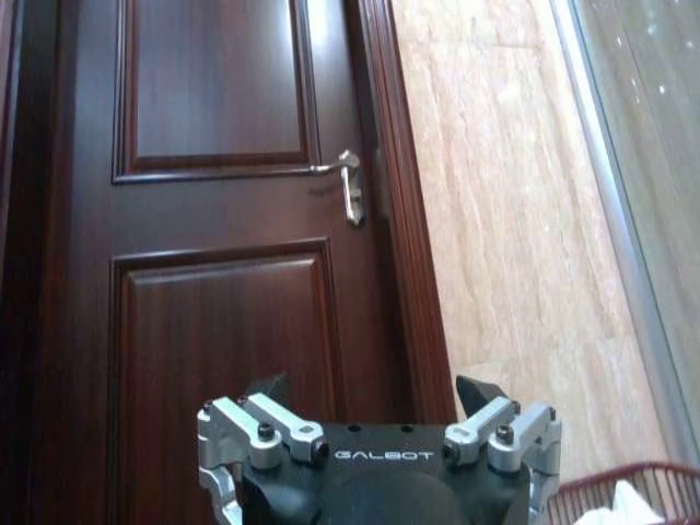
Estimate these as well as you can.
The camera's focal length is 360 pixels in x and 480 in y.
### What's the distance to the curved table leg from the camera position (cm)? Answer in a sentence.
I can't spot any curved table leg.

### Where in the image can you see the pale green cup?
I can't find the pale green cup in this picture.

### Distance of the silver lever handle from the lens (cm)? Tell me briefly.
81.9 centimeters, roughly.

